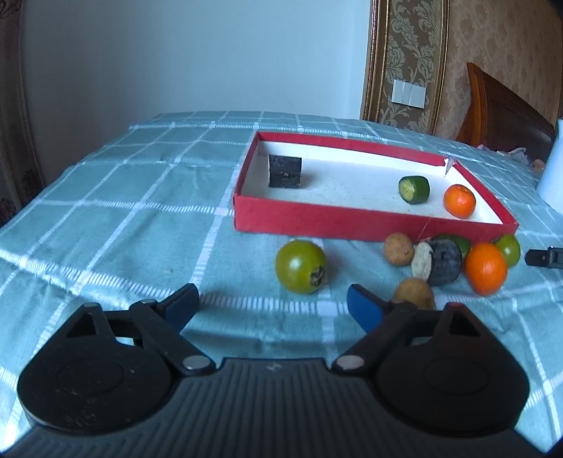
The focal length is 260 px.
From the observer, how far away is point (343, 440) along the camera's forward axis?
0.117 feet

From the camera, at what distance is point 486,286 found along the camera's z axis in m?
0.15

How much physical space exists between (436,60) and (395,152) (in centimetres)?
83.1

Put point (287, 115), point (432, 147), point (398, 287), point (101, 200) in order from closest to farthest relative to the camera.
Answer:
point (398, 287)
point (101, 200)
point (432, 147)
point (287, 115)

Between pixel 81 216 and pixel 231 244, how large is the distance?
0.17 m

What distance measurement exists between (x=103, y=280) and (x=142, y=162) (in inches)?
9.19

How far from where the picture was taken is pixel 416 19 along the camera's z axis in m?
0.65

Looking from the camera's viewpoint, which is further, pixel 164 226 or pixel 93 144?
pixel 93 144

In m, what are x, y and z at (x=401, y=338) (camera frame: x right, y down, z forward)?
(0.042, 0.038, 0.073)

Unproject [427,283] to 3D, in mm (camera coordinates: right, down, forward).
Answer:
(102, 40, 151)

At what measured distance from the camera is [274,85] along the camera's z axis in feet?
2.62

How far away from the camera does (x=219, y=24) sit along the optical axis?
640mm

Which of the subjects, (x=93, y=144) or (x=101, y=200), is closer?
(x=101, y=200)

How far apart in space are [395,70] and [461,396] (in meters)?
1.01

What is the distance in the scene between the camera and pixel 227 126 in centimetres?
50.5

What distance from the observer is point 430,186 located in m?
0.33

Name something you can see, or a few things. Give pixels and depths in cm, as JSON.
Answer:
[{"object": "red tray", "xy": [317, 220], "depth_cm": 20.6}, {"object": "dark block", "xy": [285, 172], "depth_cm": 26.4}, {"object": "orange", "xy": [459, 201], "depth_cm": 25.2}, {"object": "green tomato", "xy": [300, 267], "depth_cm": 15.6}]

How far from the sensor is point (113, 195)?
10.39 inches
